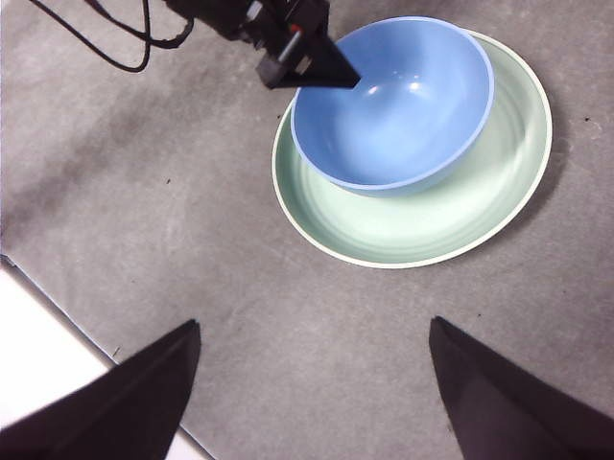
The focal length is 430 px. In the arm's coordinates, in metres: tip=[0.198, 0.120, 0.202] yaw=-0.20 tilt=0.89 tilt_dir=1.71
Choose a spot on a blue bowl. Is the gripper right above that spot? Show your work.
Blue bowl: pixel (393, 106)
Spot straight below the gripper: (420, 393)
Error right in the picture ≈ 0.003 m
Error up in the picture ≈ 0.215 m
Picture right, in the arm's axes = (cos(yaw), sin(yaw)) = (cos(-0.20), sin(-0.20)) = (0.980, -0.199)
Picture up, in the arm's axes = (-sin(yaw), cos(yaw)) = (0.199, 0.980)
Move = error right × picture right + error up × picture up = 0.003 × (0.980, -0.199) + 0.215 × (0.199, 0.980) = (0.046, 0.210) m
Goal = tip + move = (0.198, 0.120) + (0.046, 0.210) = (0.244, 0.330) m
Distance to move = √(0.046² + 0.210²) = 0.215 m
Lined up (within 0.02 m)? 0.215 ≥ 0.02, so no
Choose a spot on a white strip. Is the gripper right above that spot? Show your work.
White strip: pixel (38, 384)
Spot straight below the gripper: (420, 393)
Error right in the picture ≈ -0.319 m
Error up in the picture ≈ 0.013 m
Picture right, in the arm's axes = (cos(yaw), sin(yaw)) = (cos(-0.20), sin(-0.20)) = (0.980, -0.199)
Picture up, in the arm's axes = (-sin(yaw), cos(yaw)) = (0.199, 0.980)
Move = error right × picture right + error up × picture up = -0.319 × (0.980, -0.199) + 0.013 × (0.199, 0.980) = (-0.310, 0.076) m
Goal = tip + move = (0.198, 0.120) + (-0.310, 0.076) = (-0.112, 0.196) m
Distance to move = √((-0.310)² + 0.076²) = 0.319 m
Lined up (within 0.02 m)? 0.319 ≥ 0.02, so no
